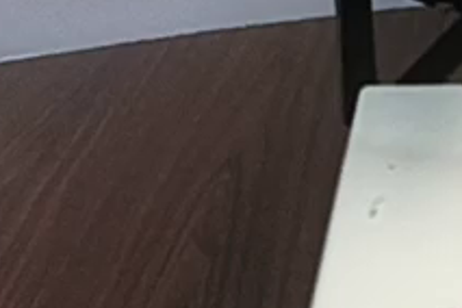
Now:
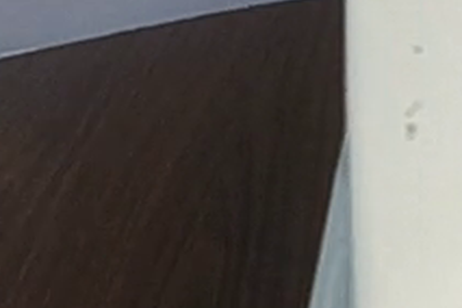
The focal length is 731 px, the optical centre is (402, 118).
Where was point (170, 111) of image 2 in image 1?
[165, 124]
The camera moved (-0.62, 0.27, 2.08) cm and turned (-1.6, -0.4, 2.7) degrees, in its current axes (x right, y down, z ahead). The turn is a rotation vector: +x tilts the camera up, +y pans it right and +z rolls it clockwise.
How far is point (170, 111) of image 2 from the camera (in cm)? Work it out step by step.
In image 1: (165, 124)
Lens distortion: too large to triangulate
Estimated depth ≈ 53.0 cm
